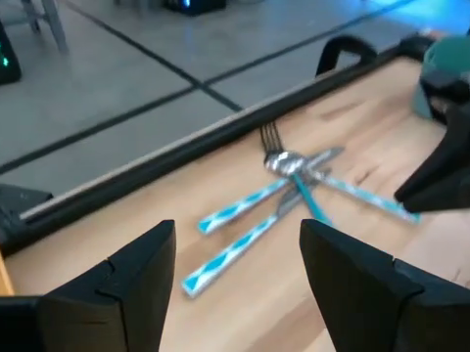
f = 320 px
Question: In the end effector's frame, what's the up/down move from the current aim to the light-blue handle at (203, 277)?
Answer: Down 11.9 cm

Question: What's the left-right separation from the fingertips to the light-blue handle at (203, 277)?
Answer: Left 1.6 cm

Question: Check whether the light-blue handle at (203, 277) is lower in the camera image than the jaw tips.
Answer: Yes

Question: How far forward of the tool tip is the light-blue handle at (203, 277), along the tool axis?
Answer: 13.3 cm

